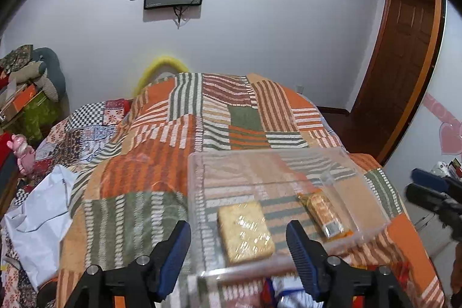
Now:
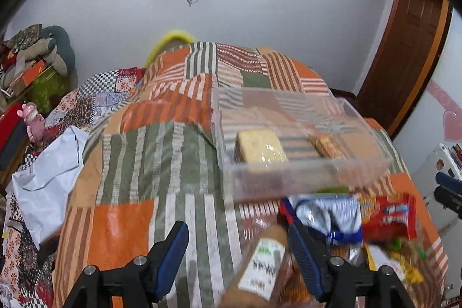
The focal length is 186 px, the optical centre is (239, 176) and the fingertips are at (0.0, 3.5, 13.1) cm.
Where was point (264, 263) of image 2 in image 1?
out of view
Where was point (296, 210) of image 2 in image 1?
[278, 300]
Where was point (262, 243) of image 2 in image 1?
out of view
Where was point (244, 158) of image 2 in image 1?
[224, 242]
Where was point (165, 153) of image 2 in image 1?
[145, 227]
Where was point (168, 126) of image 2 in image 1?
[146, 196]
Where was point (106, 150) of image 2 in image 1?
[88, 216]
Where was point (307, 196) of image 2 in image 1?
[290, 284]
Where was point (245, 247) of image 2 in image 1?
out of view
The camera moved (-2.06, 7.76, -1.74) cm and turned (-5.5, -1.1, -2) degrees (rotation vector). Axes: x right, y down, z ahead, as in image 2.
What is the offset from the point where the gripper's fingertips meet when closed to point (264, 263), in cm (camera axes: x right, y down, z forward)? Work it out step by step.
Same point in image 1: out of view, so can't triangulate
Estimated depth ≈ 13.7 cm
Right of the camera ≈ 2.0 cm
Down from the camera ≈ 7.0 cm
Offset = (right, down, depth) - fingertips = (2.0, 7.0, 13.7) - (0.0, 3.5, 13.1) = (2.0, 3.5, 0.6) cm
Would the fingertips close on that exact spot? no
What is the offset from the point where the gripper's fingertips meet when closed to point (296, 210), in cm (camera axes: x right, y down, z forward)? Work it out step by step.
Same point in image 1: (278, 300)
Lens distortion: too large to triangulate
Estimated depth ≈ 18.1 cm
Right of the camera ≈ 5.8 cm
Down from the camera ≈ 3.4 cm
Offset = (right, down, depth) - fingertips = (5.8, 3.4, 18.1) - (0.0, 3.5, 13.1) = (5.8, -0.1, 5.0) cm
Would the fingertips close on that exact spot? no
